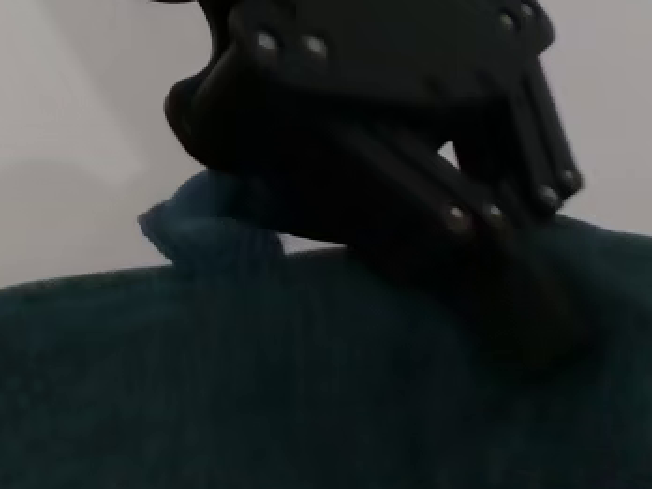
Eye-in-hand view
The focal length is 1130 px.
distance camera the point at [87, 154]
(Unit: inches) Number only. 20
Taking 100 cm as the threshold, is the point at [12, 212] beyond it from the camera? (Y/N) N
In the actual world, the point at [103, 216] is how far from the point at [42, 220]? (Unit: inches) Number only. 1
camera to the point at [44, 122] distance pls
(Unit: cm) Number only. 50
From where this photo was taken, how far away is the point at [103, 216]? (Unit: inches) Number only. 19
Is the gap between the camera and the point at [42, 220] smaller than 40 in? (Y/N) Y
